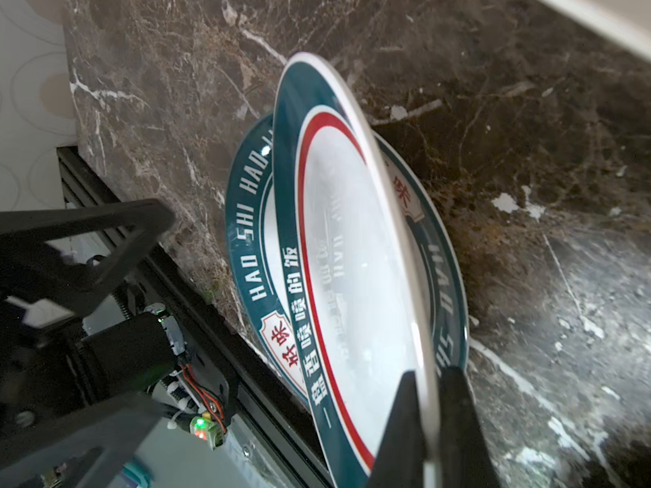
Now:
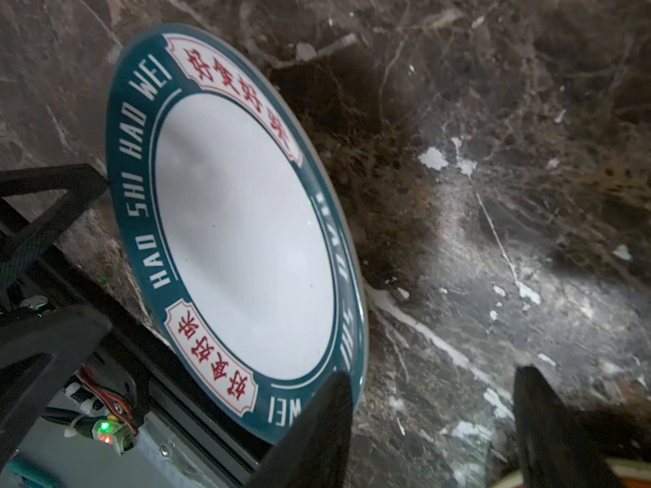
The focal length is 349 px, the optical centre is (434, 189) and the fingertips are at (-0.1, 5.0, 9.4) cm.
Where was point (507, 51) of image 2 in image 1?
[573, 115]
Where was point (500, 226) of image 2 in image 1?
[566, 265]
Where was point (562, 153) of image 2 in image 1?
[624, 203]
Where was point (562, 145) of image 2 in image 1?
[623, 195]
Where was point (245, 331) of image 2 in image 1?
[336, 342]
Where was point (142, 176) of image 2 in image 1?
[254, 207]
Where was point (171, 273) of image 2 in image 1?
[268, 288]
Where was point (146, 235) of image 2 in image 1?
[250, 256]
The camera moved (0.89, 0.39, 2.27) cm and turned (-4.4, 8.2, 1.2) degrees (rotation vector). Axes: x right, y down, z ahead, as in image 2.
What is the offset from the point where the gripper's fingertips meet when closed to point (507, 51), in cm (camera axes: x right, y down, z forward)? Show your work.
In image 1: (573, 115)
Lens distortion: small
Corrected for the turn = (573, 115) rotated by (4.4, -8.2, -1.2) degrees = (518, 88)
Shift in y = 88 - 51 = 37 px
Pixels from centre = 88 - 189 = -101 px
Depth = (focal length · move down - pixels from centre · move ahead) / shift = (349 · 0.39 - (-101) · 2.27) / 37 = (136.11 - (-229.27)) / 37 = 365.38 / 37 = 9.9 cm
Right of the camera ≈ 2.1 cm
Down from the camera ≈ -3.7 cm
From the fingertips = (right, down, depth) - fingertips = (2.1, -3.7, 9.9) - (-0.1, 5.0, 9.4) = (2.2, -8.7, 0.5) cm
Would closing now pinch that exact spot? no
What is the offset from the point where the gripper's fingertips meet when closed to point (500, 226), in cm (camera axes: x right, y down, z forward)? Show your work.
In image 1: (566, 265)
Lens distortion: small
Corrected for the turn = (566, 265) rotated by (4.4, -8.2, -1.2) degrees = (511, 233)
Shift in x = 511 - 500 = 11 px
Pixels from centre = 511 - 434 = 77 px
Depth = (focal length · move right - pixels from centre · move ahead) / shift = (349 · 0.89 - 77 · 2.27) / 11 = (310.61 - 174.79) / 11 = 135.82 / 11 = 12.3 cm
Right of the camera = (x - centre x) · depth / focal length = (500 - 434) · 12.3 / 349 = 2.3 cm
Down from the camera = (y - centre y) · depth / focal length = (226 - 189) · 12.3 / 349 = 1.3 cm
From the fingertips = (right, down, depth) - fingertips = (2.3, 1.3, 12.3) - (-0.1, 5.0, 9.4) = (2.4, -3.7, 2.9) cm
Would closing now pinch that exact spot? no
